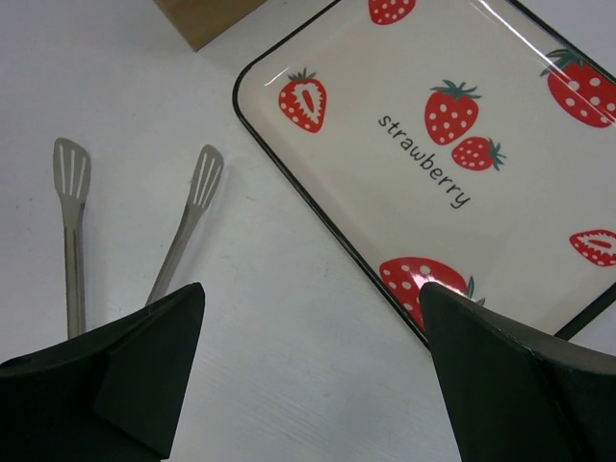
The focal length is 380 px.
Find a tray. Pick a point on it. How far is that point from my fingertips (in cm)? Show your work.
Where the fingertips would meet: at (312, 282), depth ~ 14.9 cm
Tray: at (441, 129), depth ~ 33.6 cm
Forward = object depth - fingertip depth = 33.6 - 14.9 = 18.7 cm
Right of the fingertips ~ 11.3 cm
Down from the fingertips ~ -11.4 cm
Straight-line distance = sqrt(forward**2 + right**2 + down**2) = sqrt(18.7**2 + 11.3**2 + (-11.4)**2) = 24.6 cm
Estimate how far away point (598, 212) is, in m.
0.30
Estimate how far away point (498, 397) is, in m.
0.09
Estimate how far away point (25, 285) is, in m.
0.35
